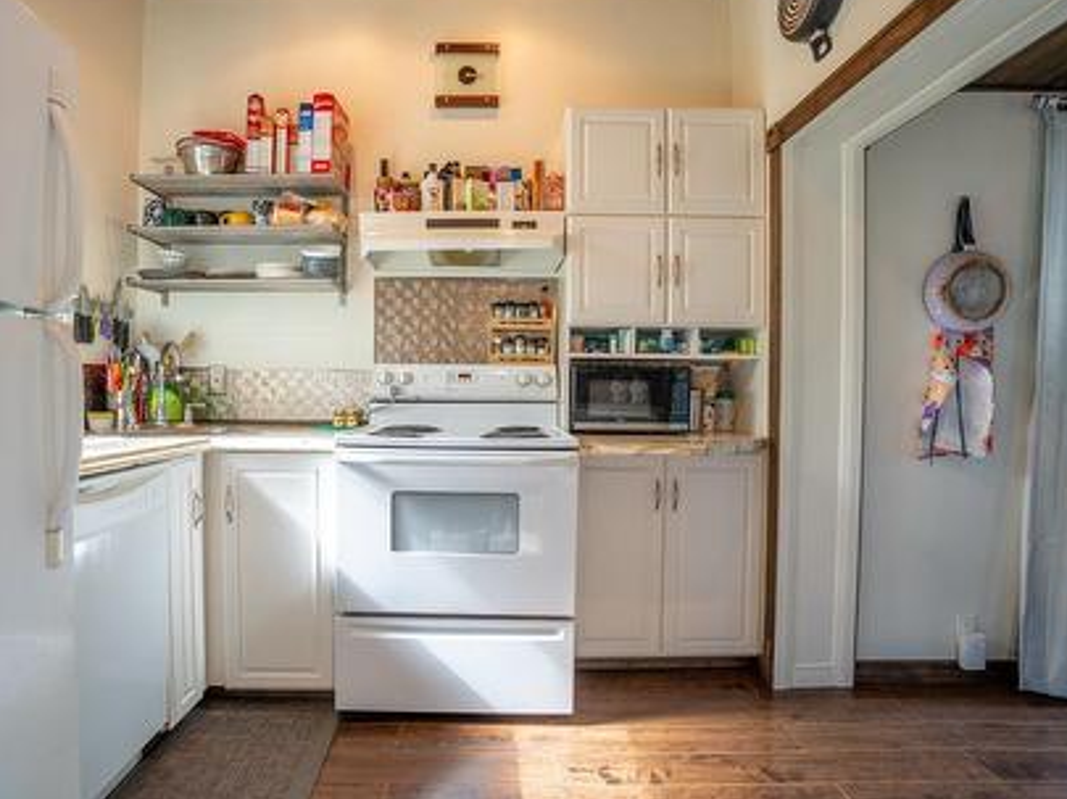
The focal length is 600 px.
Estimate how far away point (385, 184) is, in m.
2.399
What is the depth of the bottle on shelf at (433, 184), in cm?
237.7
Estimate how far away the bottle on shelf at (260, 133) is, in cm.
239.1
